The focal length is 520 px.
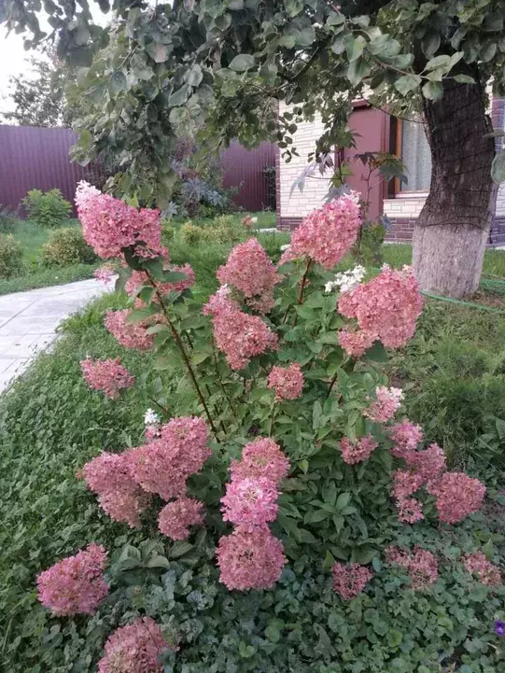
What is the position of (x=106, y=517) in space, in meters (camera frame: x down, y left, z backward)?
(0.70, 0.56, -1.99)

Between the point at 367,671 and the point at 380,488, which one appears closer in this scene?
the point at 367,671

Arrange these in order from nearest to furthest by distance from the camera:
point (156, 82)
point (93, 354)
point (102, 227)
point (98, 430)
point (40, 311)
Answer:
1. point (102, 227)
2. point (156, 82)
3. point (98, 430)
4. point (93, 354)
5. point (40, 311)

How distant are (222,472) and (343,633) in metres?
0.59

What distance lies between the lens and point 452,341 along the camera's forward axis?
10.2 ft

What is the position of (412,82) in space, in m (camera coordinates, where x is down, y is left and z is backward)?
(-0.79, -0.50, -1.63)

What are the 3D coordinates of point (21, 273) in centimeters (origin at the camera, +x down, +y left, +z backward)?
(-91, 332, -748)

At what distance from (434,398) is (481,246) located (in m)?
1.93

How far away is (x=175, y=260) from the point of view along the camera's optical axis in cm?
443

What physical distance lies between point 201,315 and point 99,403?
153 centimetres

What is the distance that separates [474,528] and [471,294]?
263 cm

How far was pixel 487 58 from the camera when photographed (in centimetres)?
203

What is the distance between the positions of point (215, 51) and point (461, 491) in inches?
69.3

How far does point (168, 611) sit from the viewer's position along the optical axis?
4.79ft

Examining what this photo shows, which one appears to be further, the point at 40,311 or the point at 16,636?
the point at 40,311

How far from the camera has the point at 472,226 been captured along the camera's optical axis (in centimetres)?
389

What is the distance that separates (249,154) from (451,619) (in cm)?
1577

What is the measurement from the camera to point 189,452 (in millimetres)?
1433

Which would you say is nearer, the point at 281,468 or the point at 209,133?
the point at 281,468

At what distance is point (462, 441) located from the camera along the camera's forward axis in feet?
7.83

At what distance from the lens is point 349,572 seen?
1.66 meters

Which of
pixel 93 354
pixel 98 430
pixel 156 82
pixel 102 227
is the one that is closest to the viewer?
pixel 102 227

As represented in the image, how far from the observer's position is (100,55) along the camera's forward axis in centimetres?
200
